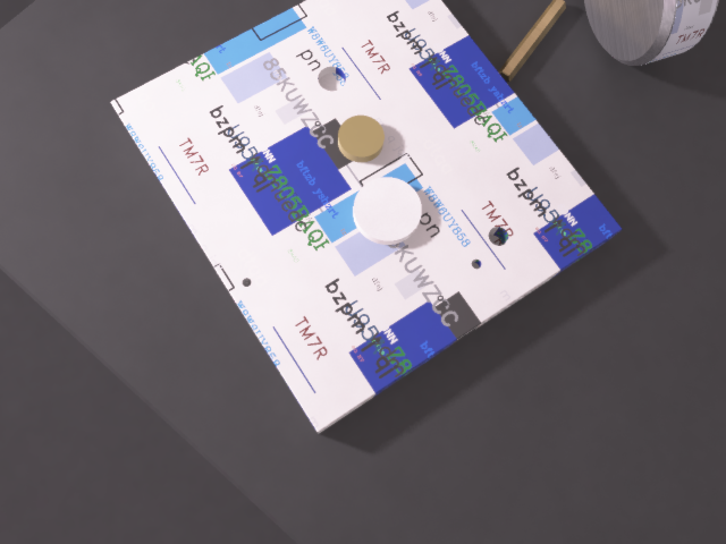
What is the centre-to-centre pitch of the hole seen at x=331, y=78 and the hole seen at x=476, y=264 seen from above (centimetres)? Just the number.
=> 13.6
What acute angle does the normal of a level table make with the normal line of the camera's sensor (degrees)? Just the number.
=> 16
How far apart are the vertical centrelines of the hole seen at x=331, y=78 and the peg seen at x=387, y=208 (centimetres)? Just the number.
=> 8.8
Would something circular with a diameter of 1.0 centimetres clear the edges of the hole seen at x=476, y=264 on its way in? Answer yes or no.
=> no
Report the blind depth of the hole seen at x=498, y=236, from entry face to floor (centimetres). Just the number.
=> 1.4
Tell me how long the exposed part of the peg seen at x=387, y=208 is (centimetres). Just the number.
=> 0.7
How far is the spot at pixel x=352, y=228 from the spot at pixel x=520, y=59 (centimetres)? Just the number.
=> 15.4
